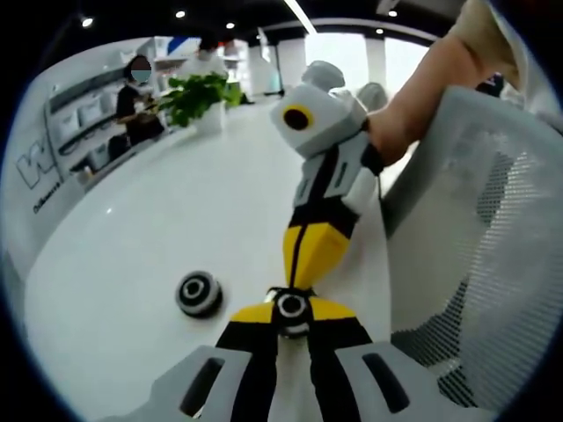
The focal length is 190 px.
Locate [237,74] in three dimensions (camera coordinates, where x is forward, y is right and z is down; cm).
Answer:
(327.6, -116.0, -326.4)

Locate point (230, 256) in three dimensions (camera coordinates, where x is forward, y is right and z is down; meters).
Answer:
(0.188, -0.061, 0.042)

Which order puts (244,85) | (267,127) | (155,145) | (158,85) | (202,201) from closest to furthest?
(202,201) → (267,127) → (155,145) → (158,85) → (244,85)

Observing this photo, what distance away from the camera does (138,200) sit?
1.060ft

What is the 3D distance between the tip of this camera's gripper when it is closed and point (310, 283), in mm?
22

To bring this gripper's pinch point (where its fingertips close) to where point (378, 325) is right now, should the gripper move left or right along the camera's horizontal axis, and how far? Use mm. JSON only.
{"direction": "right", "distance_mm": 68}

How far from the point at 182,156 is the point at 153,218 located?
0.332m

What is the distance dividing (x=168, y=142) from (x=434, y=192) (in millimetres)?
2408

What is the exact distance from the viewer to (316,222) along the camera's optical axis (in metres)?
0.134

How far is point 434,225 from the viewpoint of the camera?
4.120 feet

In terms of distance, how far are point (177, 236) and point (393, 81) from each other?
5.508 metres

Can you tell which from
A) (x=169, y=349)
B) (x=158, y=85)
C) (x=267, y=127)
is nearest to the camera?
(x=169, y=349)

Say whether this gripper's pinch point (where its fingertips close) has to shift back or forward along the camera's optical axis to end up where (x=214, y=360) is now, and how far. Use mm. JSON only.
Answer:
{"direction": "back", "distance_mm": 64}

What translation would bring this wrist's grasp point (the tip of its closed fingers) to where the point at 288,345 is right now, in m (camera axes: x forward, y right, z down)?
(-0.001, -0.002, 0.038)

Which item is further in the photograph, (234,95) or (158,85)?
(158,85)

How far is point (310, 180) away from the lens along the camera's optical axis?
16.1 centimetres

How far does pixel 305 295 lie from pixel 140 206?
0.377 meters

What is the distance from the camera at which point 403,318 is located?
2.594ft

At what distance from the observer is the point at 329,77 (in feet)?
0.410

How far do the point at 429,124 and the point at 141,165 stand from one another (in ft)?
2.868

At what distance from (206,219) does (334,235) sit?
0.184 metres

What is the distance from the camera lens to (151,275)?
0.558 feet

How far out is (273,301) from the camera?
123 mm

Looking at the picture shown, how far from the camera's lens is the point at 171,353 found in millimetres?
104

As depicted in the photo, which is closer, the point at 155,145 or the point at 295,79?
the point at 155,145

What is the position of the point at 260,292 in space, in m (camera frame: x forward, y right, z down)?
(0.153, -0.023, 0.067)
